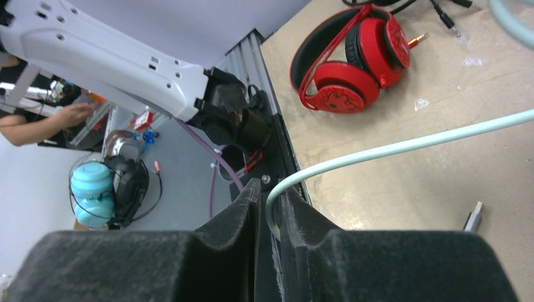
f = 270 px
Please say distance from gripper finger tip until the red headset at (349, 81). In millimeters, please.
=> 218 millimeters.
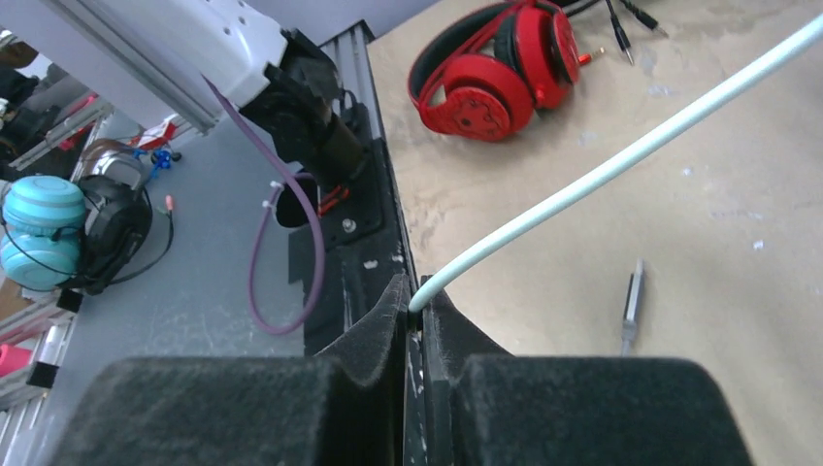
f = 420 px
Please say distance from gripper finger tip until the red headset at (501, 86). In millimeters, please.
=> 246 millimeters.
